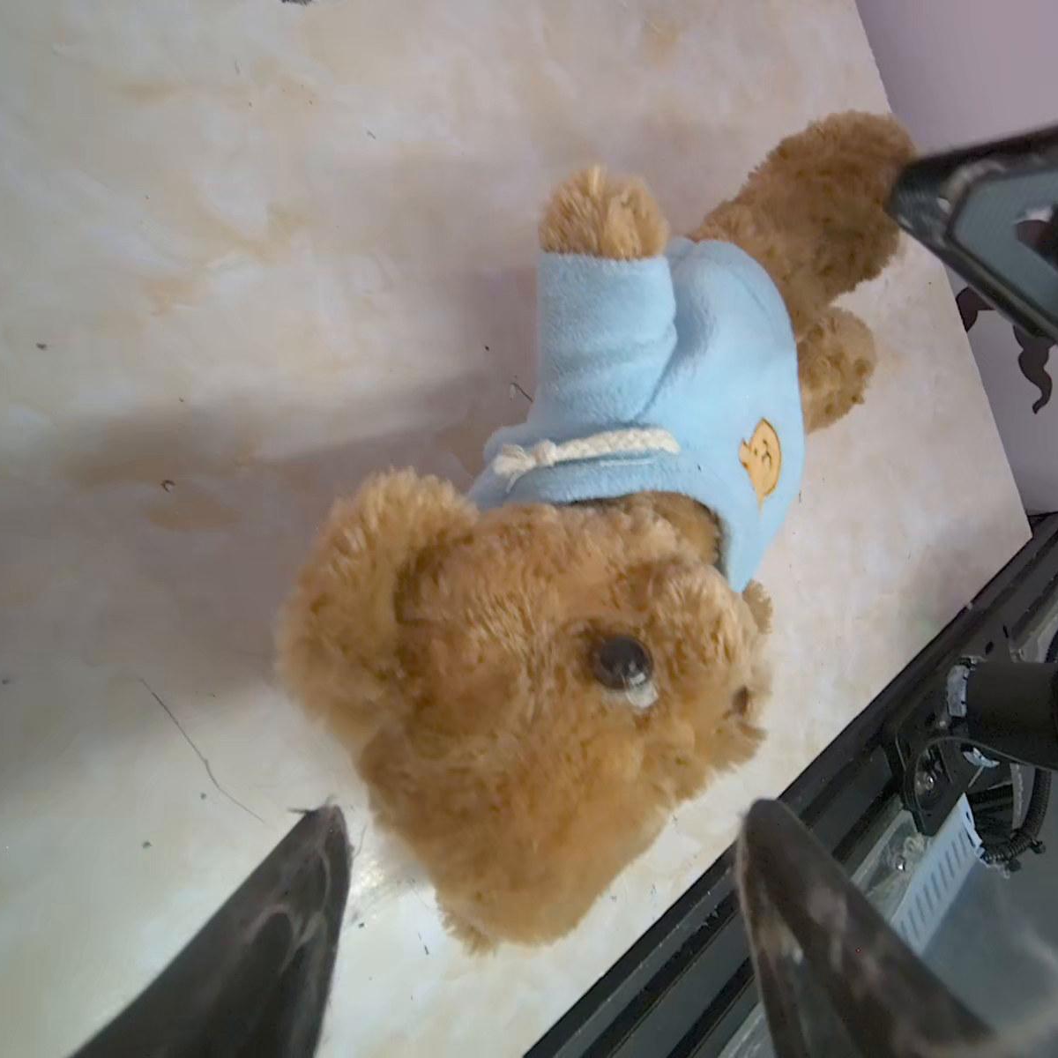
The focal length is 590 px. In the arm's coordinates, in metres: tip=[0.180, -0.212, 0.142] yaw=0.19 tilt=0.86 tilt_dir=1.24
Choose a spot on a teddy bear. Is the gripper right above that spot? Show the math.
Teddy bear: at (510, 686)
Spot straight below the gripper: (424, 792)
Error right in the image: about 0.016 m
Error up in the image: about 0.022 m
Image right, in the arm's axes = (cos(yaw), sin(yaw)) = (cos(0.19), sin(0.19)) = (0.982, 0.189)
Image up, in the arm's axes = (-sin(yaw), cos(yaw)) = (-0.189, 0.982)
Move = error right * image right + error up * image up = 0.016 * (0.982, 0.189) + 0.022 * (-0.189, 0.982) = (0.012, 0.025) m
New position = tip + move = (0.180, -0.212) + (0.012, 0.025) = (0.192, -0.187) m
Distance to move = sqrt(0.012^2 + 0.025^2) = 0.028 m
Lined up (within 0.02 m)? 0.028 >= 0.02, so no
